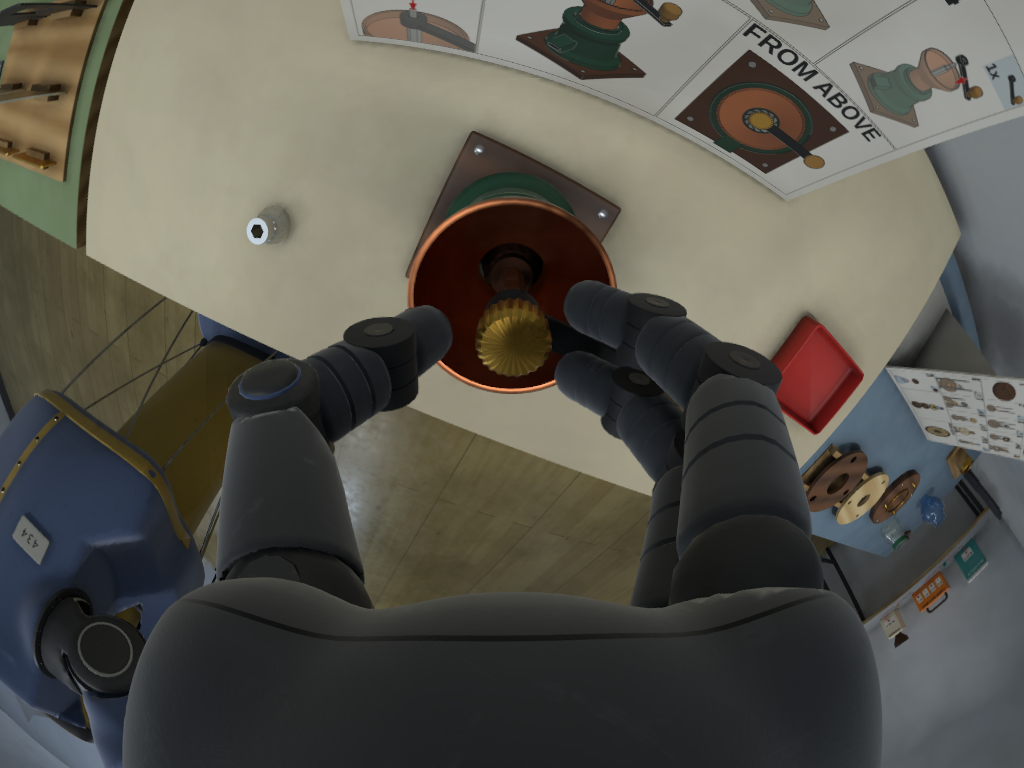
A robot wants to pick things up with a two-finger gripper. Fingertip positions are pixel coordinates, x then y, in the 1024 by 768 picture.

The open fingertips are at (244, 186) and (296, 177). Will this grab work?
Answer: No

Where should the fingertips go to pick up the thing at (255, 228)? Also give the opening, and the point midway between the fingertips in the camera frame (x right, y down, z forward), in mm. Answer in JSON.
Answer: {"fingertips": [[266, 196], [283, 251]], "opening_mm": 57, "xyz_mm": [-220, -148, 294]}

